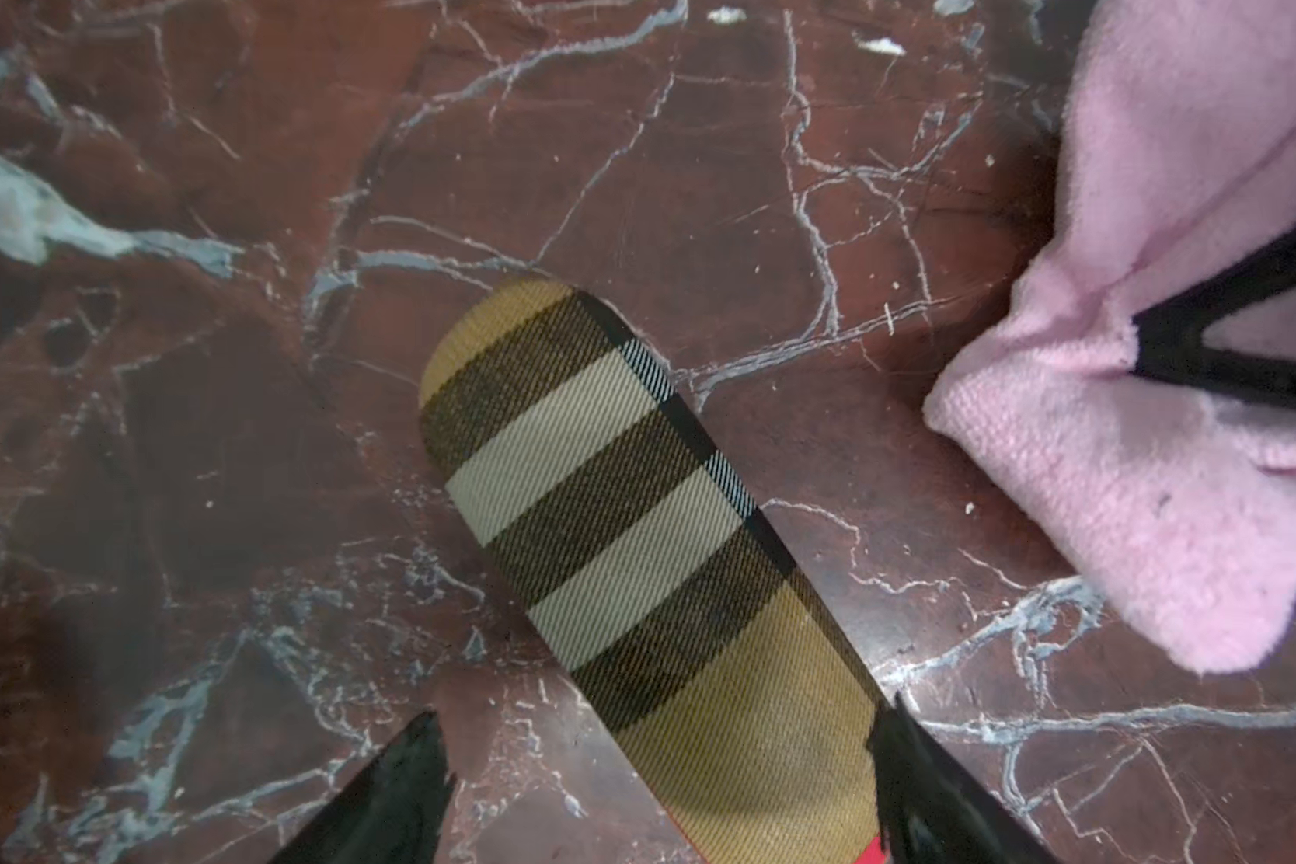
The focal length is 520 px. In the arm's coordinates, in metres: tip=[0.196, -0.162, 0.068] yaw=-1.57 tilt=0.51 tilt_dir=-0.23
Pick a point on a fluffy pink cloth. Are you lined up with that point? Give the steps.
Fluffy pink cloth: pixel (1238, 97)
Spot straight below the gripper: (646, 677)
Gap right in the image ≈ 0.152 m
Gap up in the image ≈ 0.133 m
Image right, in the arm's axes = (cos(yaw), sin(yaw)) = (cos(-1.57), sin(-1.57)) = (0.001, -1.000)
Image up, in the arm's axes = (-sin(yaw), cos(yaw)) = (1.000, 0.001)
Move = gap right × image right + gap up × image up = 0.152 × (0.001, -1.000) + 0.133 × (1.000, 0.001) = (0.133, -0.152) m
Goal = tip + move = (0.196, -0.162) + (0.133, -0.152) = (0.329, -0.314) m
Distance to move = √(0.133² + (-0.152)²) = 0.202 m
Lined up (within 0.02 m)? 0.202 ≥ 0.02, so no
